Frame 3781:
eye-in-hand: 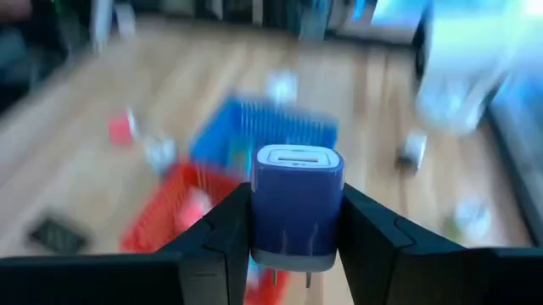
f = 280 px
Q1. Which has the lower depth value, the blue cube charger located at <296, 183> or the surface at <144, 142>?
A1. The nearer one is the blue cube charger located at <296, 183>.

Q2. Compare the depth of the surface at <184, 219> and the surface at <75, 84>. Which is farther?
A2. I think the surface at <75, 84>.

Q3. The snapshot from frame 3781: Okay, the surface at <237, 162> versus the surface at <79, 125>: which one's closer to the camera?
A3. Looks like the surface at <237, 162>.

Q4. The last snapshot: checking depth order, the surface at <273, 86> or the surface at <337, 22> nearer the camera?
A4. I'd say the surface at <273, 86>.

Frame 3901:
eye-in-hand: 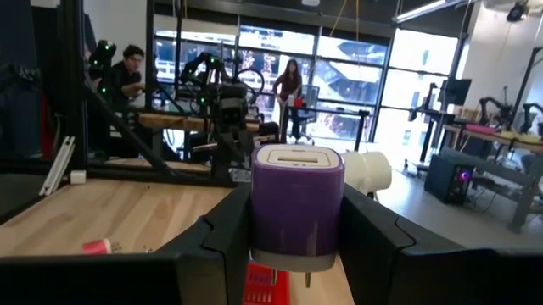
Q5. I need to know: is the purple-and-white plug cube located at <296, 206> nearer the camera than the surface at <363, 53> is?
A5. yes

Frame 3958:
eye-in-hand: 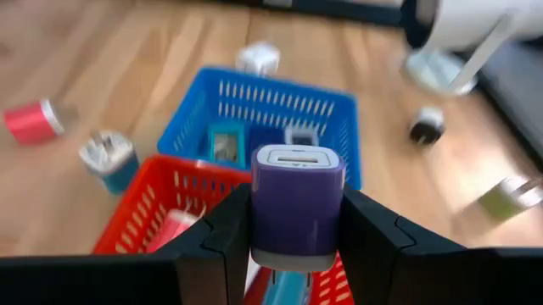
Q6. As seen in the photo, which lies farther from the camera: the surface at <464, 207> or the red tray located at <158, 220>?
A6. That would be the surface at <464, 207>.

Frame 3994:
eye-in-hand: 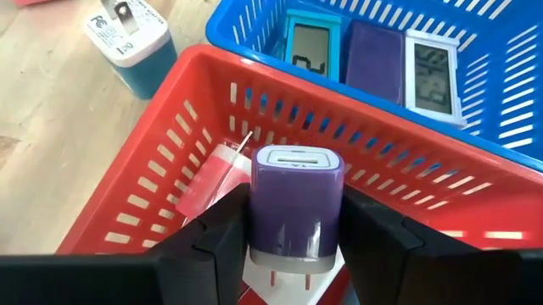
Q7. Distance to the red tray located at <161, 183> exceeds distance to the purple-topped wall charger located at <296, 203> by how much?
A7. 2.8 centimetres more distance.

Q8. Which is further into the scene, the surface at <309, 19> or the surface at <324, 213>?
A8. The surface at <309, 19> is more distant.

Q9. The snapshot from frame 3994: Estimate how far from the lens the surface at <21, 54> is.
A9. I'd estimate 16.5 centimetres.

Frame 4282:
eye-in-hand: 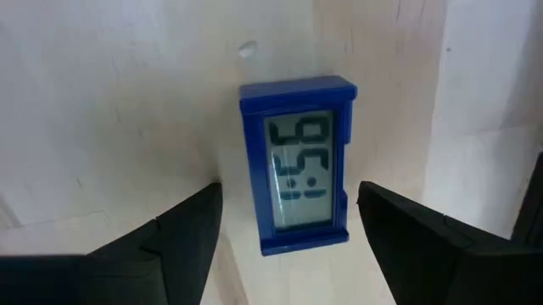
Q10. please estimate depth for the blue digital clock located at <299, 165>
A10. Maybe 9.8 centimetres.

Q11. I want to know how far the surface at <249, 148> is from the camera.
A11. I'd estimate 9.0 centimetres.

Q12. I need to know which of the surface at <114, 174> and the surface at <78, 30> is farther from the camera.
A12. The surface at <114, 174>.

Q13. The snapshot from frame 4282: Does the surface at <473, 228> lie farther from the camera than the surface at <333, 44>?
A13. no

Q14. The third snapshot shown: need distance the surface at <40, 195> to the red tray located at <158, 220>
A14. 11.2 centimetres or so.

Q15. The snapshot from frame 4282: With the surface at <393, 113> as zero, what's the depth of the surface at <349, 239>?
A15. 2.7 centimetres behind.

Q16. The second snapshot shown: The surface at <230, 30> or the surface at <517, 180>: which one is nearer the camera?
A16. The surface at <517, 180> is nearer.

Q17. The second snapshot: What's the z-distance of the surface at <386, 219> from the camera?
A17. About 7.3 centimetres.

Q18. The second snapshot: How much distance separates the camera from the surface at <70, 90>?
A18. Somewhere near 65.2 centimetres.

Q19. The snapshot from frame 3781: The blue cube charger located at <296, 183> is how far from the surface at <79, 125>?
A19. Approximately 45.1 centimetres.

